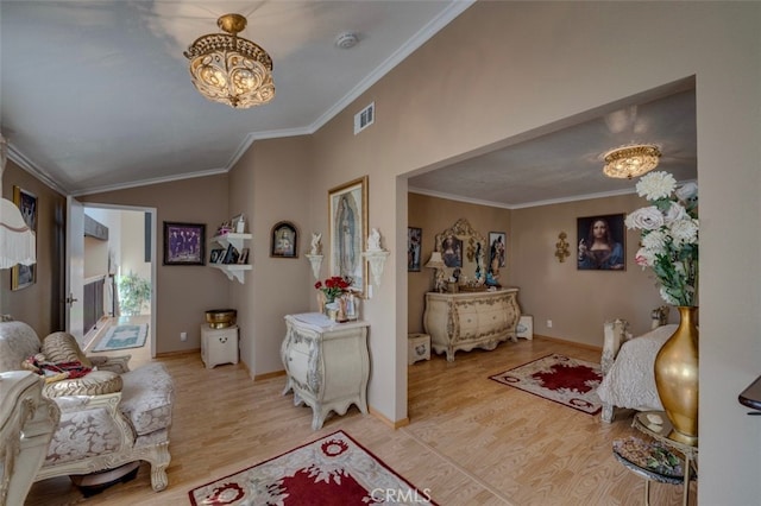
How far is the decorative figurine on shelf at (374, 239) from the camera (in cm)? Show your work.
Opposite edges: (374, 228), (374, 251)
Physical span ~ 20.7 cm
Apparent span = 251 - 228 = 23 px
Focal length ~ 320 px
Depth = focal length * physical span / apparent span = 320 * 20.7 / 23 = 288.0 cm
